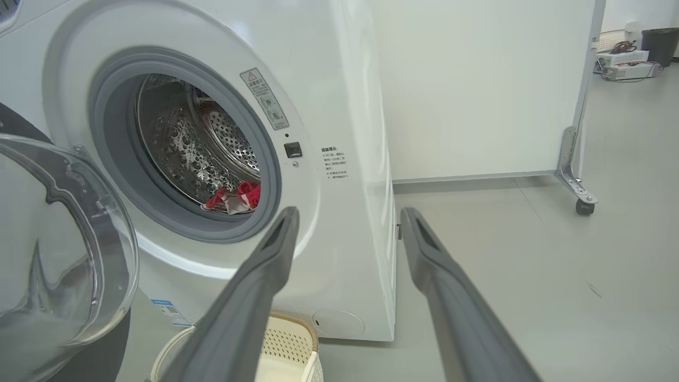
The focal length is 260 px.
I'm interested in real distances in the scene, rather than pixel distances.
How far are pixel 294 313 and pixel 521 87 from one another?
857mm

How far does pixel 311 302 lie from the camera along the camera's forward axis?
495mm

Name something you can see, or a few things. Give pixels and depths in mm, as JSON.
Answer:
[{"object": "castor", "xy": [583, 203], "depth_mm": 746}]

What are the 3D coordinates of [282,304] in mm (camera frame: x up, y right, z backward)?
(-226, -110, -516)

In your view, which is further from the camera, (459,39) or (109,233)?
(459,39)

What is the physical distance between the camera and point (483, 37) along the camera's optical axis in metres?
0.698

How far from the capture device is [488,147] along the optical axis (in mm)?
867

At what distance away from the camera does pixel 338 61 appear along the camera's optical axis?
27.1 cm

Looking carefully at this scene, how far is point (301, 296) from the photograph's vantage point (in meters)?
0.490

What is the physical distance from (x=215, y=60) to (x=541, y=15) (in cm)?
80.2

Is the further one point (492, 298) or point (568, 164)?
point (568, 164)

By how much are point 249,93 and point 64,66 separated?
28.0cm

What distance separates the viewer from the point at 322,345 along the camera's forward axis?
572mm

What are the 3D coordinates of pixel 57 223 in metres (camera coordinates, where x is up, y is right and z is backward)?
(-0.035, -0.296, -0.262)

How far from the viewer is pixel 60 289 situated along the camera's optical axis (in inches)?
9.41

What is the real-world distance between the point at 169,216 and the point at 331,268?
1.030ft

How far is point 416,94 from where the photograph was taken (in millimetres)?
819

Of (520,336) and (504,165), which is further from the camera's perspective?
(504,165)
